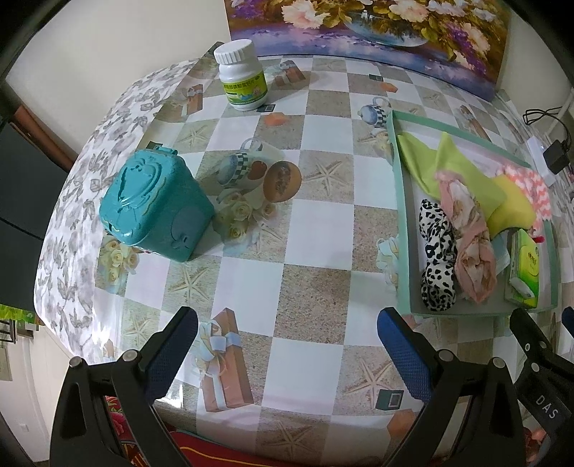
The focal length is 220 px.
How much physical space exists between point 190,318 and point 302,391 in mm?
124

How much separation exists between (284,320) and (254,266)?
0.057 m

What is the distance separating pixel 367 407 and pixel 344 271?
5.10 inches

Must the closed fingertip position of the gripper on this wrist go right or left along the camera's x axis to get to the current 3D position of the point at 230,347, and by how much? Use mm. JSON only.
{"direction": "left", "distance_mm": 50}

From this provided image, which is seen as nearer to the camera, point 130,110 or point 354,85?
point 354,85

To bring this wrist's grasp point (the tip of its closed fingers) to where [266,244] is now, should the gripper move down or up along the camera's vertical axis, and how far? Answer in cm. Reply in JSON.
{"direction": "up", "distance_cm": 3.7}

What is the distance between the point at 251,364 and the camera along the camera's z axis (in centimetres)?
17.3

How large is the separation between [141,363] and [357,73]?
441 millimetres

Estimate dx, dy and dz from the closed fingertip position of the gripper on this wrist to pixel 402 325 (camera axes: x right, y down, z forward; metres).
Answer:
(0.053, 0.001, -0.045)

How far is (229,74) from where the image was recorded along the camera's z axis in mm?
206

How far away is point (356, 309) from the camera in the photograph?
181mm

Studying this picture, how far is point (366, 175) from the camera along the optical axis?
21.9 centimetres

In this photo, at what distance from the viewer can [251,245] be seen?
0.210 metres

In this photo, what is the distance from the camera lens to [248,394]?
0.534ft

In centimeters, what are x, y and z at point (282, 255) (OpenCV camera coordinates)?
(-0.3, 0.8, 20.3)

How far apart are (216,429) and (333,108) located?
0.403m

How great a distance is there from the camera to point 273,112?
26.3 cm

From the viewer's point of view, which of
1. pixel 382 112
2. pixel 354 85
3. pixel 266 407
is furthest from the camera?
pixel 354 85

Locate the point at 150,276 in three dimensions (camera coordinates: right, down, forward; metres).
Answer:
(-0.152, 0.033, 0.212)

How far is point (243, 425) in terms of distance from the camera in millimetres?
152

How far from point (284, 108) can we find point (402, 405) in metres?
0.374

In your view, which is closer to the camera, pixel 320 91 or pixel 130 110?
pixel 320 91

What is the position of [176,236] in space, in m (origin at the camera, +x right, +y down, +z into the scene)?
(-0.095, -0.009, 0.175)

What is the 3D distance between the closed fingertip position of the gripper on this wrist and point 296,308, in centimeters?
6.1

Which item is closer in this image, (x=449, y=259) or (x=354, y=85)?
(x=449, y=259)

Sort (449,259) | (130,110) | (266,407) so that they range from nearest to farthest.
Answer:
(449,259) → (266,407) → (130,110)

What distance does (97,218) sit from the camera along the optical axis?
251 millimetres
